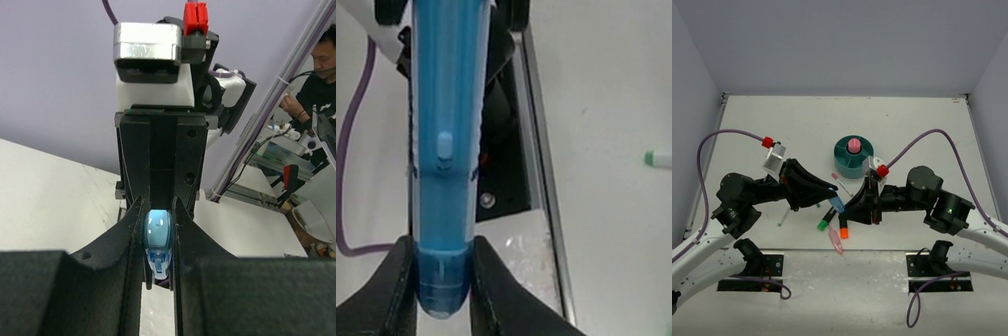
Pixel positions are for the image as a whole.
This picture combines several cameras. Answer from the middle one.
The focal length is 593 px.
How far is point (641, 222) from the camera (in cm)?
46.1
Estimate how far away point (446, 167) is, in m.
0.111
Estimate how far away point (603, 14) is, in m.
0.598
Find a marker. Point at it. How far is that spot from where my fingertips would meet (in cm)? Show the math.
Where the fingertips would meet: pixel (444, 235), depth ~ 14.9 cm
Marker: pixel (449, 95), depth ~ 10.3 cm
Ahead = object depth - fingertip depth = 10.3 - 14.9 = -4.6 cm
Right of the fingertips ~ 0.1 cm
Down from the fingertips ~ -3.0 cm
Straight-line distance = sqrt(ahead**2 + right**2 + down**2) = sqrt((-4.6)**2 + 0.1**2 + (-3.0)**2) = 5.5 cm
